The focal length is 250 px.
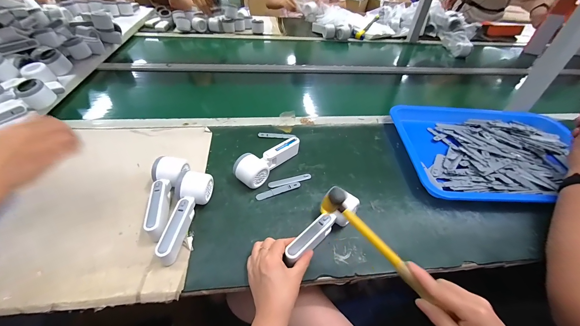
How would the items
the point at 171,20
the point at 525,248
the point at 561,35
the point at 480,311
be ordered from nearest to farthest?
the point at 480,311
the point at 525,248
the point at 561,35
the point at 171,20

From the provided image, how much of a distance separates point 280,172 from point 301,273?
0.236m

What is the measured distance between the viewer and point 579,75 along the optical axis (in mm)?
1200

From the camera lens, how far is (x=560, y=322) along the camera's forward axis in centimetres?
37.8

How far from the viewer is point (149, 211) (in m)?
0.418

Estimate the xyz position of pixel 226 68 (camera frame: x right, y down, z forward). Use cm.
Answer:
(-23.5, -34.7, 91.6)

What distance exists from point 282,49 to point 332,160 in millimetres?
1368

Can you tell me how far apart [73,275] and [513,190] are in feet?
2.696

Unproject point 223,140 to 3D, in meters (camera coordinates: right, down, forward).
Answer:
(-0.165, -0.056, 0.619)

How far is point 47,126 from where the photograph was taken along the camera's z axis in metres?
0.392

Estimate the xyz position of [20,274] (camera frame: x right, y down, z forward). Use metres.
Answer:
(-0.418, 0.173, 0.385)

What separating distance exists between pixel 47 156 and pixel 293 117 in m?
0.517

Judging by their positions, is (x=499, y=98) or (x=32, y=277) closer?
(x=32, y=277)

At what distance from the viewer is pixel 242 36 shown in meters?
1.247

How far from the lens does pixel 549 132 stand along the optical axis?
2.238 feet

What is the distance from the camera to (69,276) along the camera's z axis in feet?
1.252

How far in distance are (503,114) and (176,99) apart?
0.968m

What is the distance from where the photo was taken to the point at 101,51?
88.2 cm

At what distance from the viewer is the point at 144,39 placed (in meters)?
1.131

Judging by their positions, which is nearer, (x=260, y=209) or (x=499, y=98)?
(x=260, y=209)

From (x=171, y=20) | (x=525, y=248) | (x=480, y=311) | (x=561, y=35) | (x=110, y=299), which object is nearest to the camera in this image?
(x=480, y=311)

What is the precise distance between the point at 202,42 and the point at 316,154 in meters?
1.010

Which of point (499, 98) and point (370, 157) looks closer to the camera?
point (370, 157)
